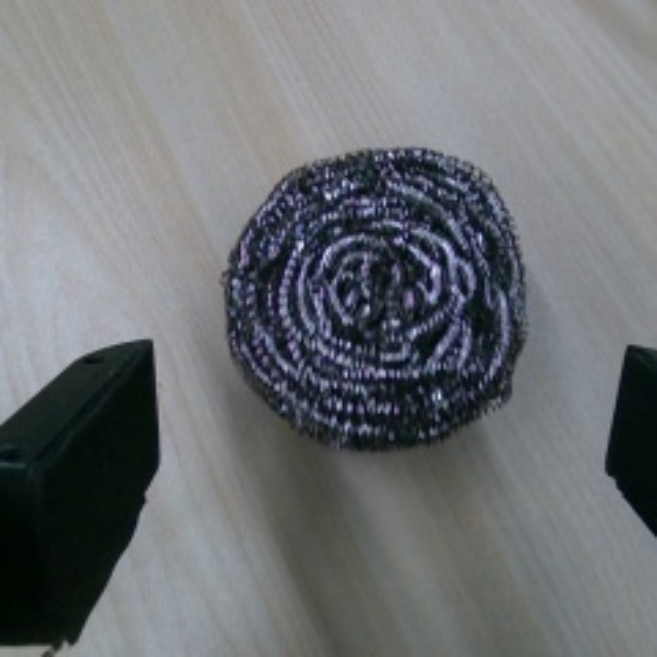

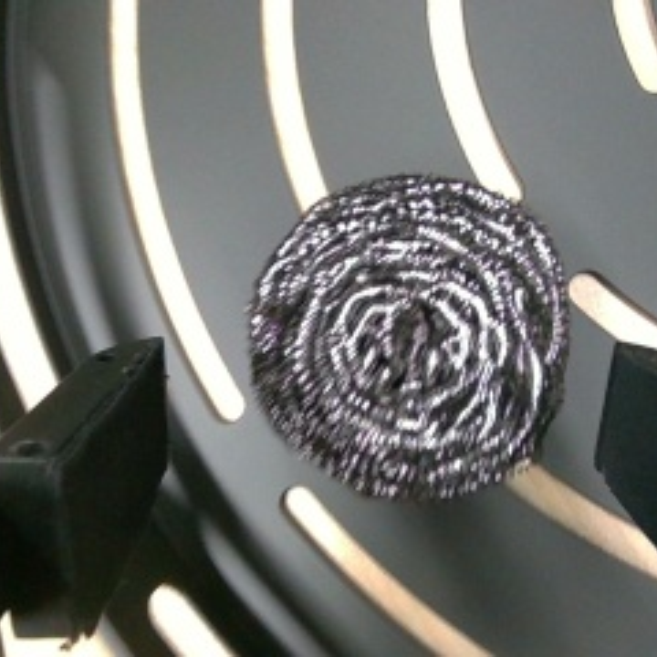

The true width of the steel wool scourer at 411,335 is 54 millimeters.
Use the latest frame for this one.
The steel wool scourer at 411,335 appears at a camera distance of 98 millimeters.
